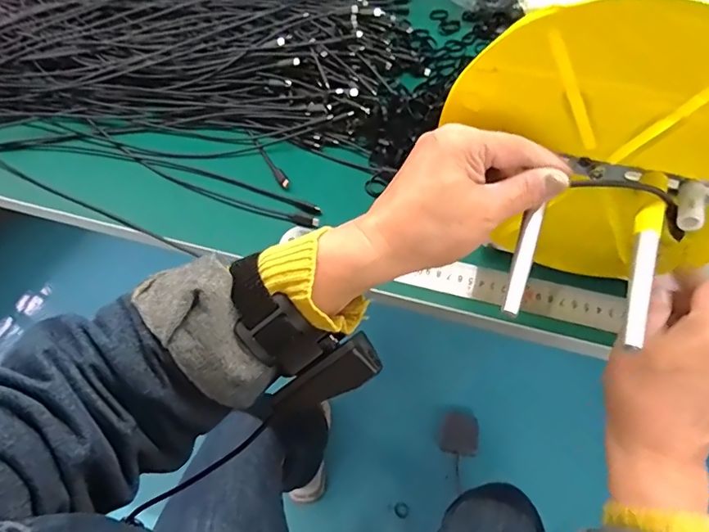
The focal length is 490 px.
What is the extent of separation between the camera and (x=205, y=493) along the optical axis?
0.547m

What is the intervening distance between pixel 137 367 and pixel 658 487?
0.274 meters

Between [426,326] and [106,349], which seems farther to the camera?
[426,326]

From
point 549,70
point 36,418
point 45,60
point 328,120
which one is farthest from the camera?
point 45,60

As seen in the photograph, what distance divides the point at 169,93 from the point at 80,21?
25.6 cm

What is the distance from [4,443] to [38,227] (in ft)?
5.730

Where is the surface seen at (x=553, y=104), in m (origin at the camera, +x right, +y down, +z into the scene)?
(0.113, -0.092, 0.276)

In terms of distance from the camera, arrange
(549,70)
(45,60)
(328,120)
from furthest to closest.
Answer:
(45,60) > (328,120) > (549,70)

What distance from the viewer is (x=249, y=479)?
581 mm

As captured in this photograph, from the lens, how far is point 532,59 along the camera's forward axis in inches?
10.20

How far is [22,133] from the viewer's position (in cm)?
64.1

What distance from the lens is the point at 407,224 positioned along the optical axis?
0.248 meters

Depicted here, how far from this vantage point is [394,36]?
0.700 metres

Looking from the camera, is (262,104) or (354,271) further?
(262,104)

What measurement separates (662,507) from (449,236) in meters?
0.168

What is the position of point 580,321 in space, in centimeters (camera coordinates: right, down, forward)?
(19.5, 4.8, 41.9)

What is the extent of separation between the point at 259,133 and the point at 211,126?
0.077 meters

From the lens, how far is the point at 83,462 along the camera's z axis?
0.232 metres

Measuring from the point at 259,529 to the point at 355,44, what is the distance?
598 millimetres

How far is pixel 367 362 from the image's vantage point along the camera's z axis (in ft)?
0.949

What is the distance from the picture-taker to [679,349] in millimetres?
247

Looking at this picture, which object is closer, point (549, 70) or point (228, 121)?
point (549, 70)

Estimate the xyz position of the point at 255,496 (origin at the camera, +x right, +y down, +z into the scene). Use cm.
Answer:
(-11.5, 27.0, 56.9)
